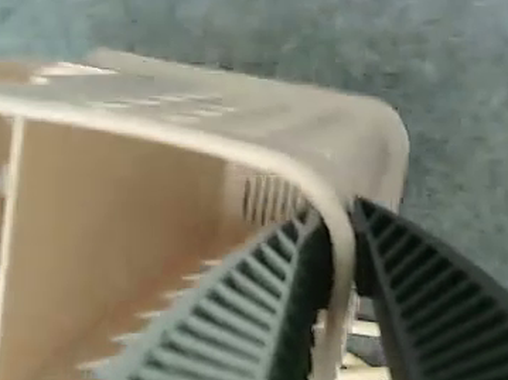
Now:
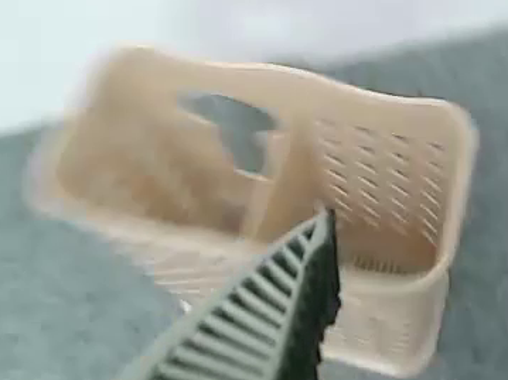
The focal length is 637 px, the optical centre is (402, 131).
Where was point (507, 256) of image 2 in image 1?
[482, 124]
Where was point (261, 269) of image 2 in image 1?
on the gripper
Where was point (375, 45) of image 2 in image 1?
out of view
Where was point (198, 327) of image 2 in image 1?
on the gripper
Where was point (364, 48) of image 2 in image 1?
out of view
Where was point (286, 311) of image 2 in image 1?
on the gripper
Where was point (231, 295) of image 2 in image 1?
on the gripper
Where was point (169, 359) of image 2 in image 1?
on the gripper
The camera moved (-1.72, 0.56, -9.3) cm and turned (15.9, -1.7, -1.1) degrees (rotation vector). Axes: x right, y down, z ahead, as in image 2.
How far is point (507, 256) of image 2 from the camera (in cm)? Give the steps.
Match in image 1: (482, 124)
Lens distortion: small
Corrected for the turn = (482, 124) rotated by (-15.9, 1.7, 1.1) degrees = (503, 307)
Shift in y = 307 - 256 = 51 px
Pixels from centre = 307 - 131 = 176 px
Depth = (focal length * move down - pixels from centre * move ahead) / shift = (637 * 0.56 - 176 * (-9.3)) / 51 = (356.72 - (-1636.8)) / 51 = 1993.52 / 51 = 39.1 cm
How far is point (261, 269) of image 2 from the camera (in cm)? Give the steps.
Match in image 1: it moves with the camera, so can't triangulate
Depth by eye: about 10.8 cm
